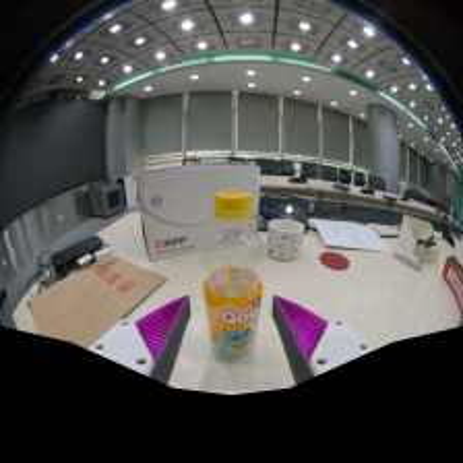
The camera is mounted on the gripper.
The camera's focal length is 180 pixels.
Operator: With x counting up from the image's left edge, would assigning the round dark red disc's x to the small bottle at (232,286) by mistake give an x that is too small or too large? Answer in JSON.
Robot: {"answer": "too large"}
Operator: One statement says the round dark red disc is right of the image centre; another says it is left. Which should be rejected, the second or the first? Answer in JSON.
Robot: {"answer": "the second"}
Operator: Were the two exactly the same model, which would appear bigger in this gripper's view, the round dark red disc or the small bottle at (232,286)? Answer in JSON.
Robot: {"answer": "the small bottle"}
